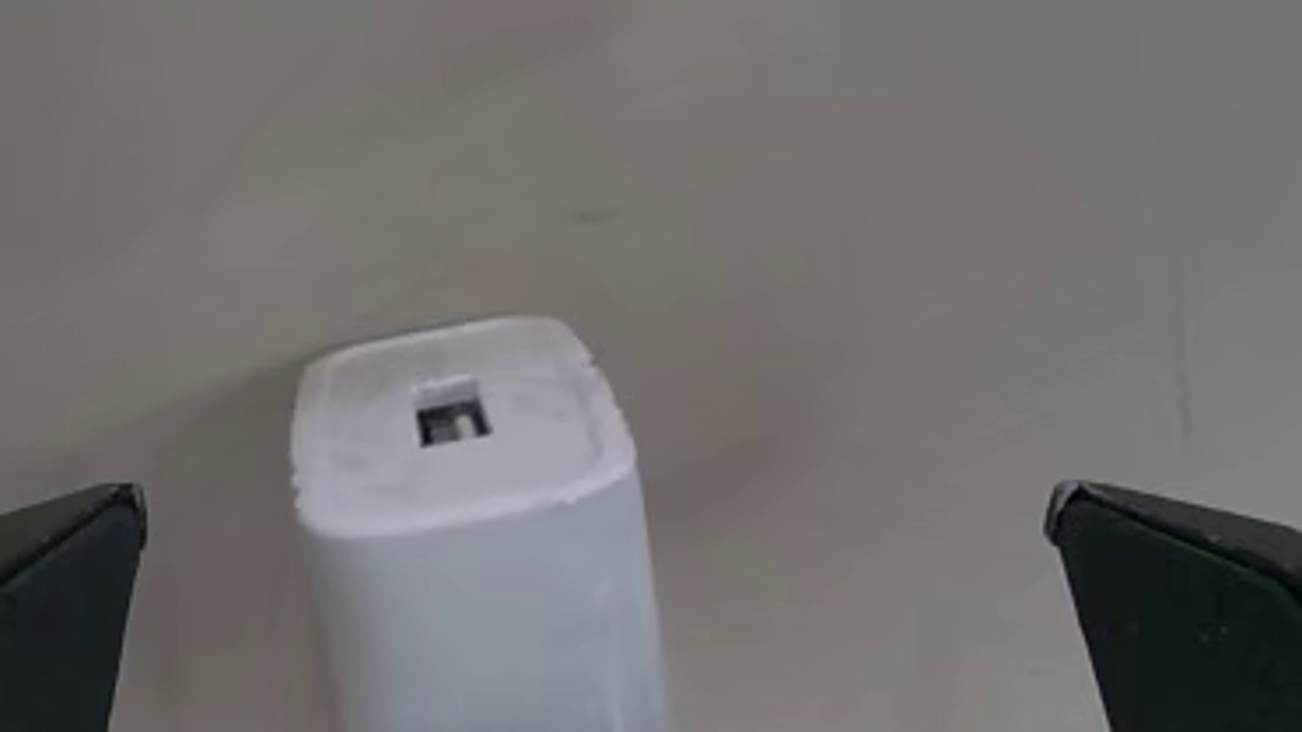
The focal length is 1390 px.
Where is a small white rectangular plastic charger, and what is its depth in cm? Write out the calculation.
Location: (495, 688)
Edge pixels: (343, 730), (663, 672)
Size in pixels = sqrt((663 - 343)**2 + (730 - 672)**2) = 325 px
Real size ~ 2.2 cm
Depth = focal length * real size / size in pixels = 1390 * 2.2 / 325 = 9.4 cm
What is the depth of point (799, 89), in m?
0.112
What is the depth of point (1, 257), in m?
0.107
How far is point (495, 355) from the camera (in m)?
0.103
